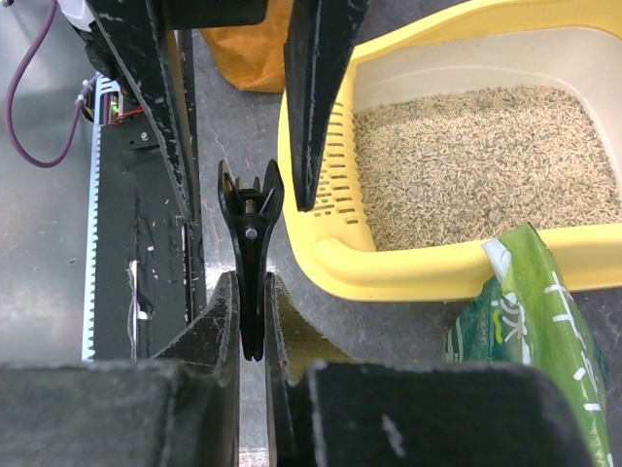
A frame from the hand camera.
gripper to the green bag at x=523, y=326: go left or go right?
right
Would moving the gripper 2.2 cm in its pointing direction leave it still before the green bag?
yes
